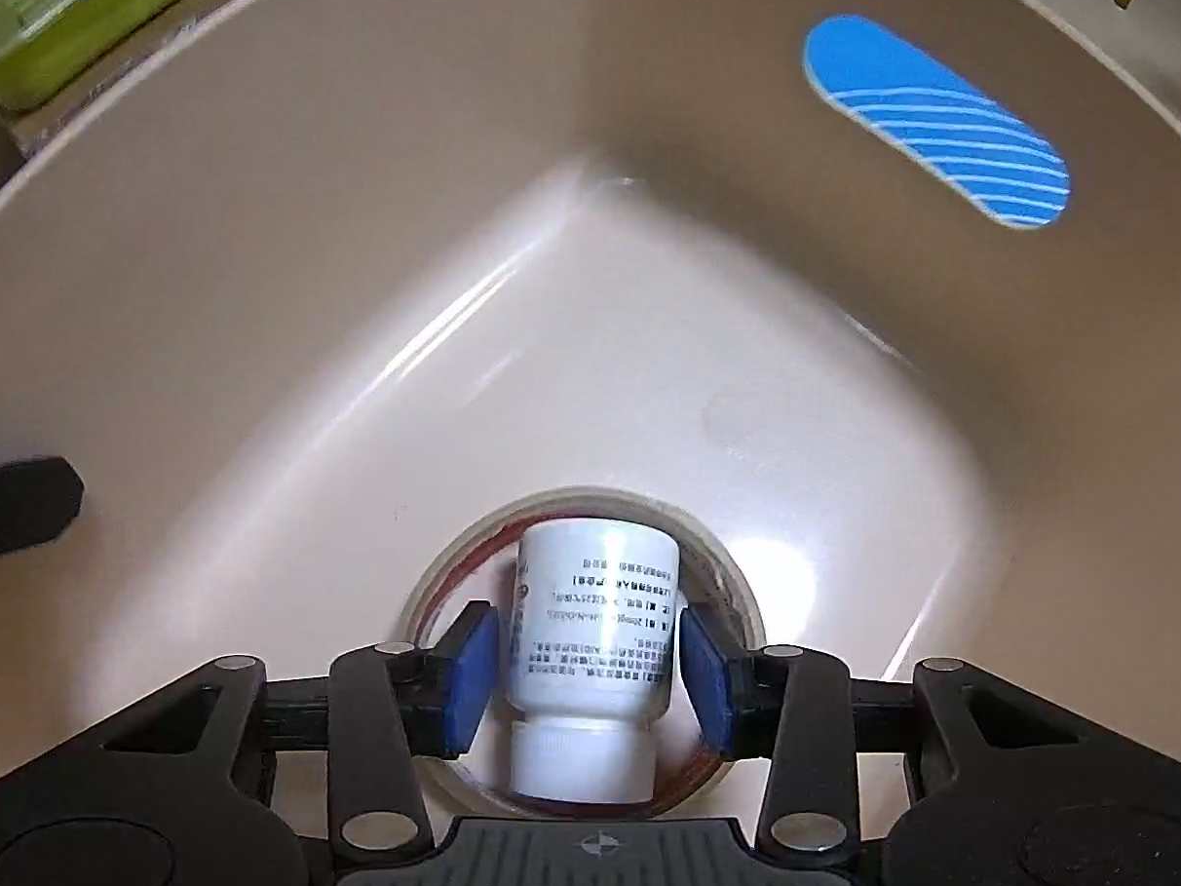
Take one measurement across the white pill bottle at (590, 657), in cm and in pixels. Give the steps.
True span ≈ 5.7 cm
Endpoints: (579, 802), (601, 518)
Apparent span = √((601 − 579)² + (802 − 518)²) = 285 px
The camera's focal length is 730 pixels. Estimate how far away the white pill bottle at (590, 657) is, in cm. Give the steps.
Depth = focal length × true span ÷ apparent span = 730 × 5.7 ÷ 285 = 14.6 cm
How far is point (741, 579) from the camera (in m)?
0.158
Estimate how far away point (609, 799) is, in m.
0.131
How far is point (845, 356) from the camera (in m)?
0.219
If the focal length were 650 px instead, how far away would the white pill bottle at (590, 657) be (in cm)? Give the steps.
Depth = focal length × true span ÷ apparent span = 650 × 5.7 ÷ 285 = 13.0 cm
